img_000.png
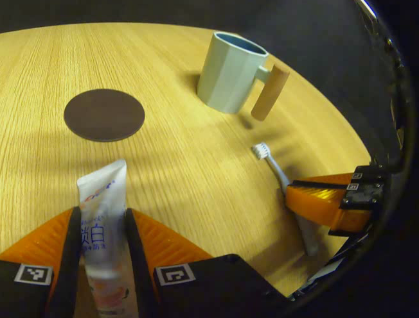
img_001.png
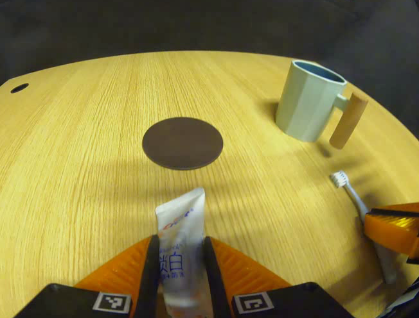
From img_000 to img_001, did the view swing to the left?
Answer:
yes
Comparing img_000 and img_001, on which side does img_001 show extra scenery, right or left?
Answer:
left
